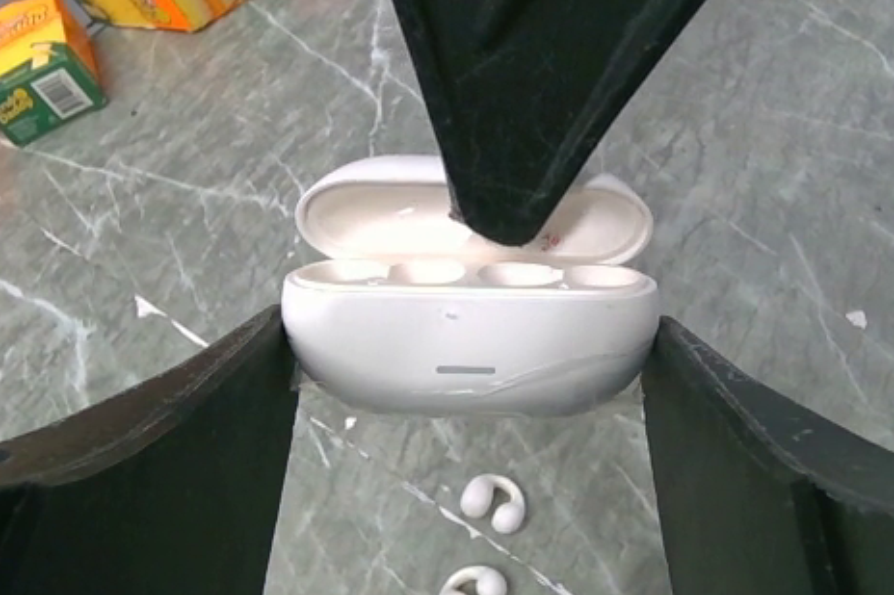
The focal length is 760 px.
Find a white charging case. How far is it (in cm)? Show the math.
Pixel: (422, 320)
Edge pixels: (284, 285), (656, 285)
Size in the image = 656 - 284 = 372 px
Physical size ≈ 6.4 cm
Distance = focal length * physical size / size in the image = 760 * 6.4 / 372 = 13.1 cm
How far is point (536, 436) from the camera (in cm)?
34.4
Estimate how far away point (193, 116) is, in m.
0.55
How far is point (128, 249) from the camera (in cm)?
47.3
